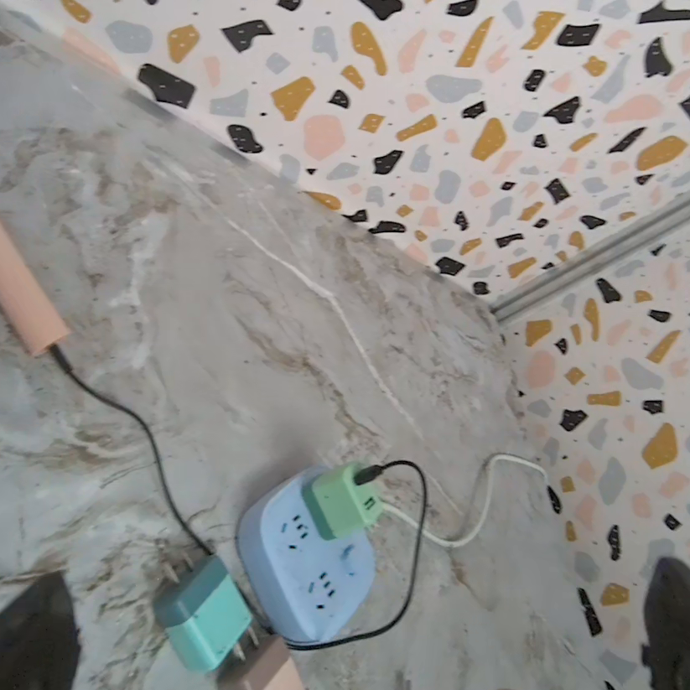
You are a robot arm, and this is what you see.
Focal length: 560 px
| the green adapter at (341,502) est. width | 2.0 inches |
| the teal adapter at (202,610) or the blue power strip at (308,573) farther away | the blue power strip |
